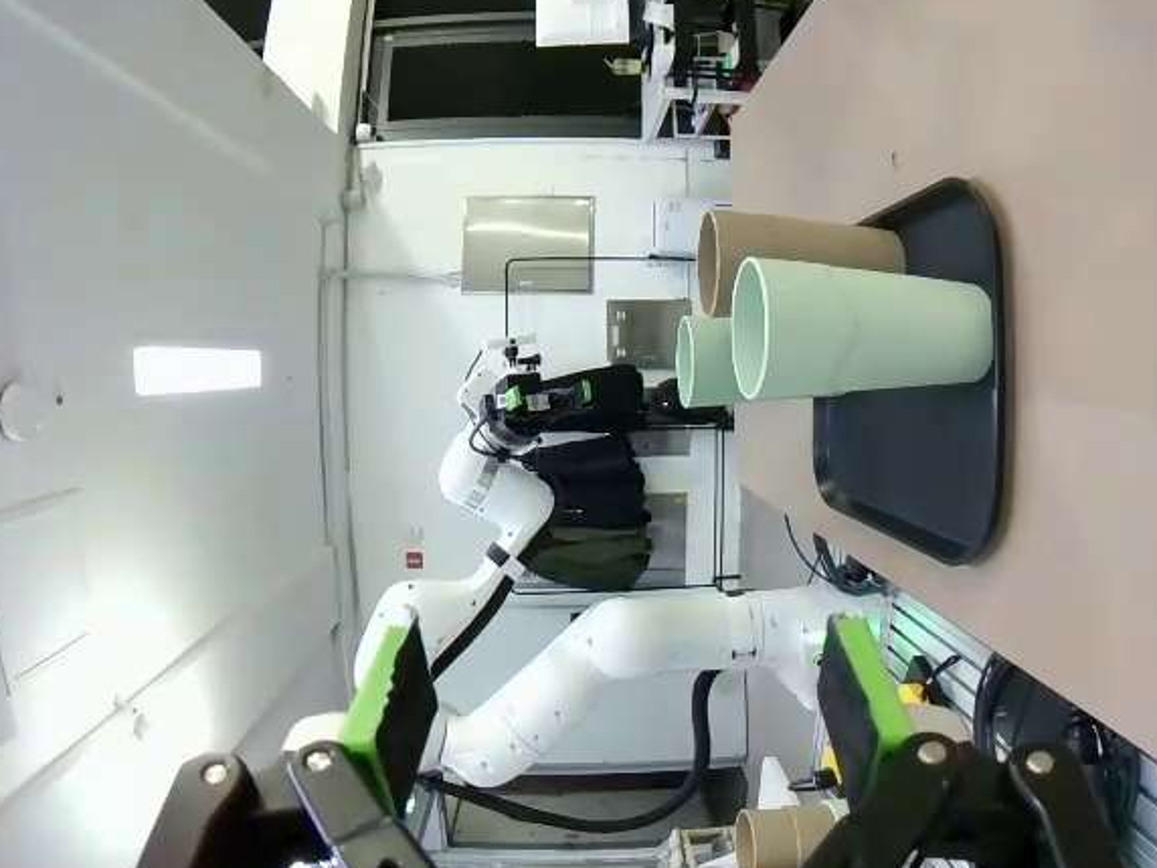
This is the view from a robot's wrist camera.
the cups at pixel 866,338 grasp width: 7 centimetres
